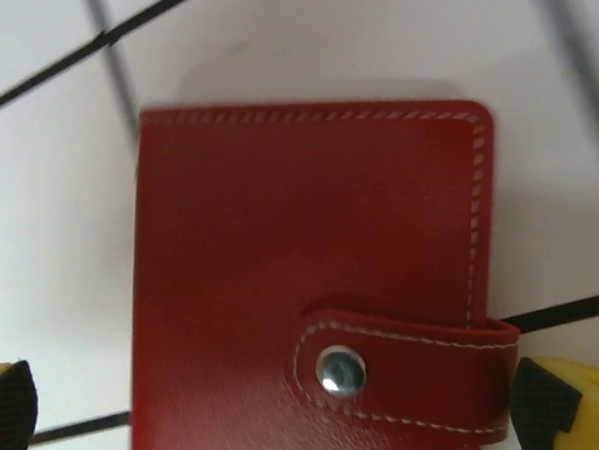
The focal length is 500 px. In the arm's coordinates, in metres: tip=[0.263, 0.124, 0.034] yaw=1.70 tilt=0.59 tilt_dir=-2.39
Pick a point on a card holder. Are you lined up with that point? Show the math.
Card holder: at (298, 300)
Spot straight below the gripper: (287, 371)
Offset right in the picture ≈ 0.003 m
Offset up in the picture ≈ 0.015 m
Picture right, in the arm's axes = (cos(yaw), sin(yaw)) = (cos(1.70), sin(1.70)) = (-0.129, 0.992)
Picture up, in the arm's axes = (-sin(yaw), cos(yaw)) = (-0.992, -0.129)
Move = offset right * picture right + offset up * picture up = 0.003 * (-0.129, 0.992) + 0.015 * (-0.992, -0.129) = (-0.015, 0.001) m
Goal = tip + move = (0.263, 0.124) + (-0.015, 0.001) = (0.248, 0.125) m
Length of the move = sqrt((-0.015)^2 + 0.001^2) = 0.015 m
Lined up (within 0.02 m)? 0.015 < 0.02, so yes
